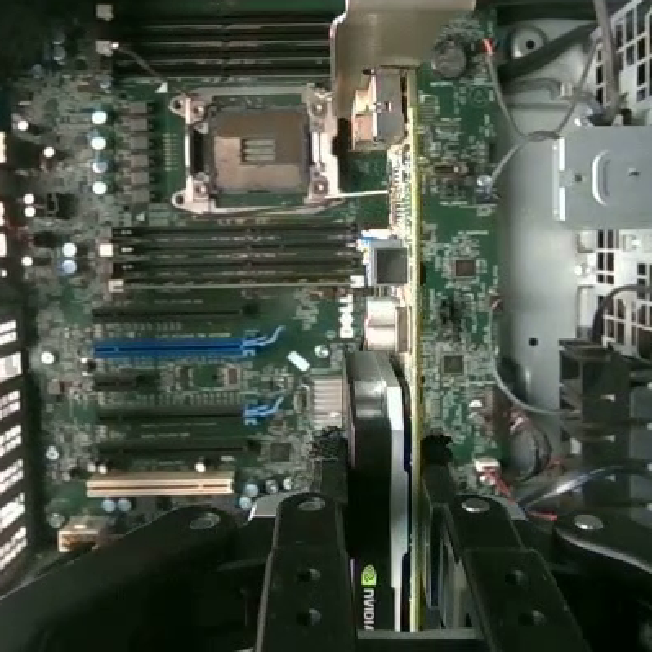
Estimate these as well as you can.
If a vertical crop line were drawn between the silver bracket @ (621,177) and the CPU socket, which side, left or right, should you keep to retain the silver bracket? Right
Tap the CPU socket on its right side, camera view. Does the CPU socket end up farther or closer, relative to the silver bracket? Farther
